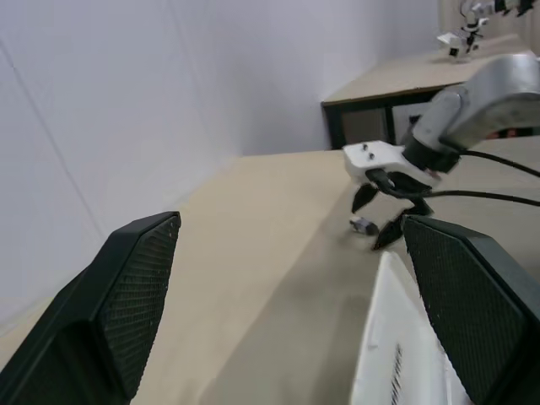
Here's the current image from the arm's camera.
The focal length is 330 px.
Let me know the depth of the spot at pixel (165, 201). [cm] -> 72.2 cm
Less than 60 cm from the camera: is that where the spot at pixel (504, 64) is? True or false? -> True
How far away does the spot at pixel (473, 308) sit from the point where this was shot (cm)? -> 6.9 cm
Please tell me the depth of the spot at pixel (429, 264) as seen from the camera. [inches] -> 3.5 in
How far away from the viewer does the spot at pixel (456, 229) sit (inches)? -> 3.2 in
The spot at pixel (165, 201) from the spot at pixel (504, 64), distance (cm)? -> 62.2 cm
